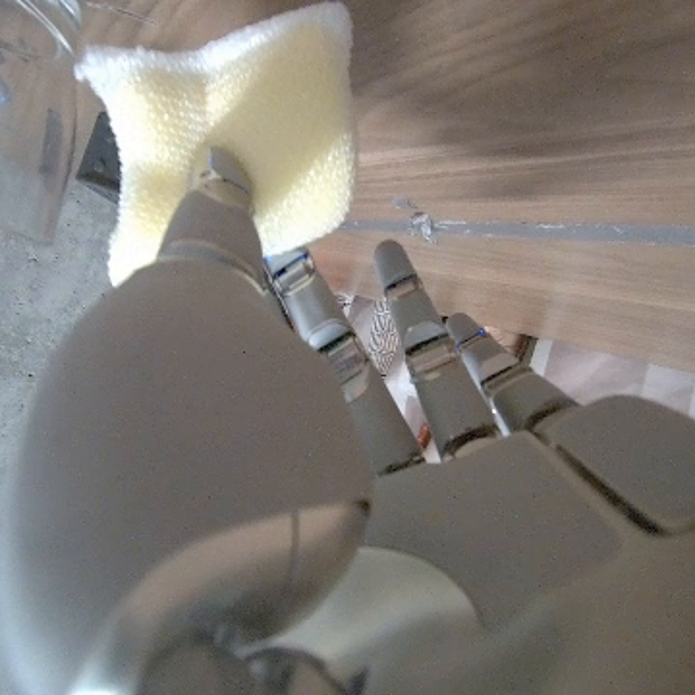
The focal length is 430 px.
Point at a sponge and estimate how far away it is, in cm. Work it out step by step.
Position in the image: (250, 95)
Edges: (122, 162), (350, 118)
Size in pixels = sqrt((350 - 122)^2 + (162 - 118)^2) = 232 px
Physical size ≈ 6.7 cm
Depth = focal length * physical size / size in pixels = 430 * 6.7 / 232 = 12.4 cm
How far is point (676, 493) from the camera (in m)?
0.06
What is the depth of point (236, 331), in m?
0.06
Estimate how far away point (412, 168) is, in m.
0.23
